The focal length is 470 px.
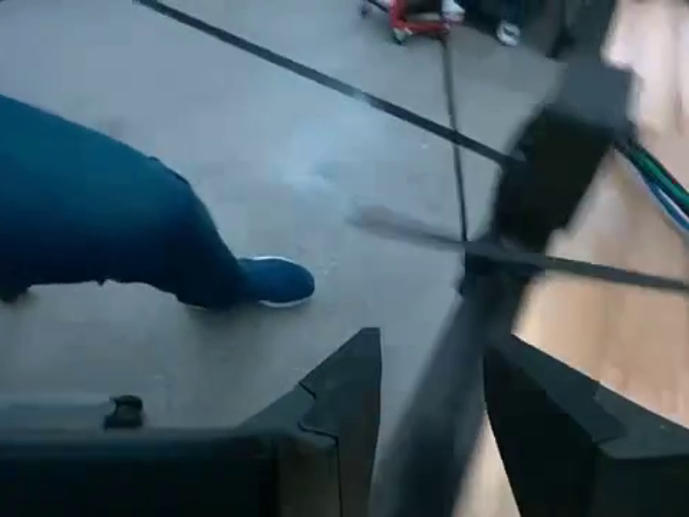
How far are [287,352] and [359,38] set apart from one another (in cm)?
146.9

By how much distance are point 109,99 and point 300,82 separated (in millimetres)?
600

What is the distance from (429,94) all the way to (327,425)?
5.861 feet

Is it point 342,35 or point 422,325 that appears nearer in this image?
point 422,325

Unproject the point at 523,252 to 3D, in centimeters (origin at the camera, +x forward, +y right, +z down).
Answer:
(16.3, 6.5, -0.2)

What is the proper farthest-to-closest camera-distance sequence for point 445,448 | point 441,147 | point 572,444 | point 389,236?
1. point 441,147
2. point 389,236
3. point 445,448
4. point 572,444

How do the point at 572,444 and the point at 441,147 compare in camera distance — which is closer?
the point at 572,444

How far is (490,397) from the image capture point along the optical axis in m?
0.095

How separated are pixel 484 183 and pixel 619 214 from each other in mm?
1265

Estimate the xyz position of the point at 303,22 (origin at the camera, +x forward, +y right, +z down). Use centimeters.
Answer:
(195.4, -16.5, -98.1)

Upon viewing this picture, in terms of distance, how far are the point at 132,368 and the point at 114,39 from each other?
1.273 meters

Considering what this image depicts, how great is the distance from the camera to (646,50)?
0.320m

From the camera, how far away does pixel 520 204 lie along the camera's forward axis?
158mm

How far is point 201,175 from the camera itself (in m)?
1.296

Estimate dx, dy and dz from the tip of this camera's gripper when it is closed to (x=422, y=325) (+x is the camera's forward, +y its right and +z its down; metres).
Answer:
(0.924, 0.157, 0.130)

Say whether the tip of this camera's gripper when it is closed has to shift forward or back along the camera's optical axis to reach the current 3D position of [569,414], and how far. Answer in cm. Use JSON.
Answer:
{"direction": "back", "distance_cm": 4.4}

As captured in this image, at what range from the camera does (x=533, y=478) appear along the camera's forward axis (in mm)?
75

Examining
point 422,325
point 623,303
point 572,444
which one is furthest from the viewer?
point 422,325

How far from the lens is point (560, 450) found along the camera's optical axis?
2.57 inches

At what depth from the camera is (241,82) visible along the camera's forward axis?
5.275ft

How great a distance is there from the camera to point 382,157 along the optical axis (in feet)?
4.688

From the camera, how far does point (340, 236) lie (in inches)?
46.99

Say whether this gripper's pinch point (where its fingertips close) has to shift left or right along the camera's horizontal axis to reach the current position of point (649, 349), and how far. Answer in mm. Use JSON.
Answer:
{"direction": "right", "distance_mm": 80}

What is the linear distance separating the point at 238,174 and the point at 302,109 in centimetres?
37.9

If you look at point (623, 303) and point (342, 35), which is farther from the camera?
point (342, 35)

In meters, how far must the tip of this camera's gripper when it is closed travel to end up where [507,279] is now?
0.062

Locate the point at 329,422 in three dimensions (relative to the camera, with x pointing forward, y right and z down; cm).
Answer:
(6.1, -0.2, 2.2)
